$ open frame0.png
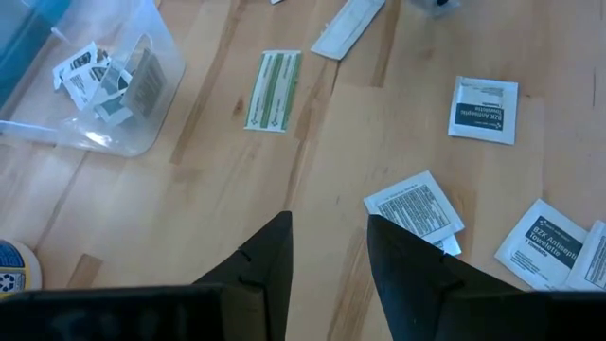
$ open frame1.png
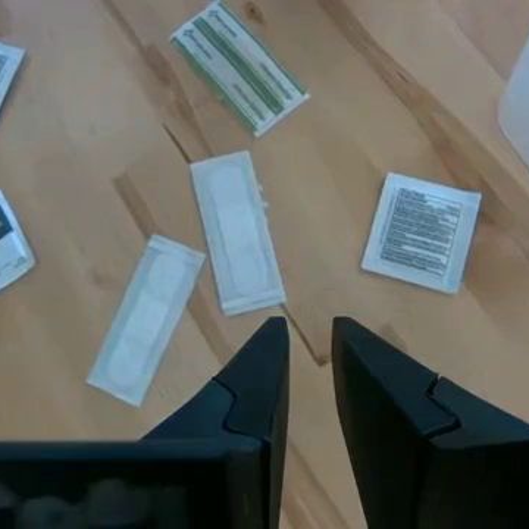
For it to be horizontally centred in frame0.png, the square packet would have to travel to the left.
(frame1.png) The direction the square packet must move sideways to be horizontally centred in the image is left.
